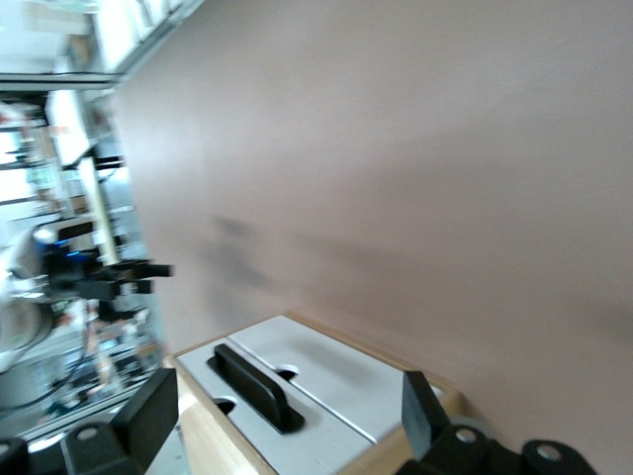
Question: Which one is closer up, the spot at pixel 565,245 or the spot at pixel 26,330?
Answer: spot at pixel 565,245

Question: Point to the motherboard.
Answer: not in this picture

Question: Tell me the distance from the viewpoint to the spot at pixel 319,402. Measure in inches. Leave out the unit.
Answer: 15.7

